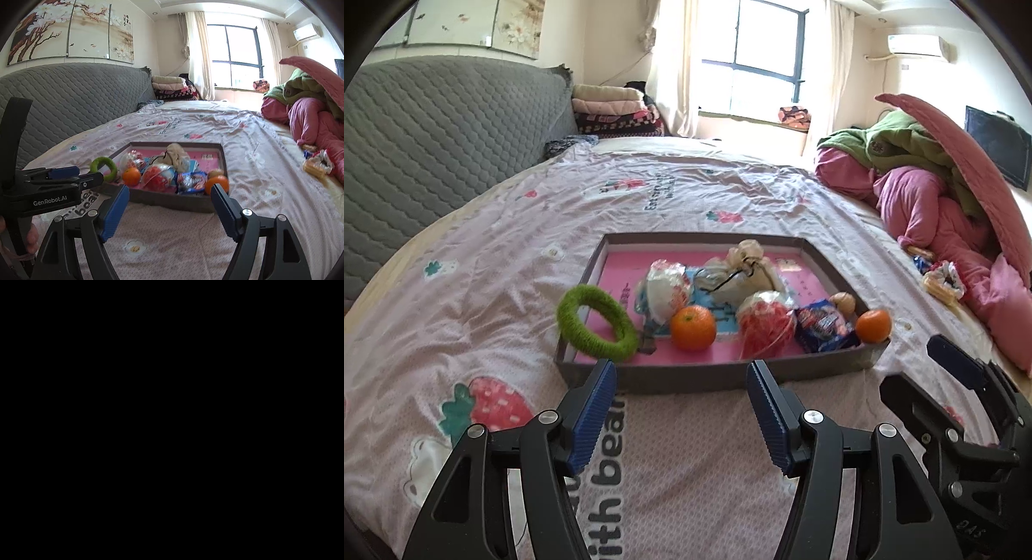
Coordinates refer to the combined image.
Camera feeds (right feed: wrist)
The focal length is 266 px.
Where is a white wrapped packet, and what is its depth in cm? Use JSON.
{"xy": [667, 291], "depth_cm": 22.7}
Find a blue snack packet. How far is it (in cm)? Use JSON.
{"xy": [824, 330], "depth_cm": 21.2}
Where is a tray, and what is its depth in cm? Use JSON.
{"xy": [709, 380], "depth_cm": 19.0}
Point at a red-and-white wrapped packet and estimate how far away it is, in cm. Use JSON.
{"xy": [766, 320], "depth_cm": 19.7}
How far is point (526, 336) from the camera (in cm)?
23.3
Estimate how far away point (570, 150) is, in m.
0.805
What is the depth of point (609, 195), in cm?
53.1
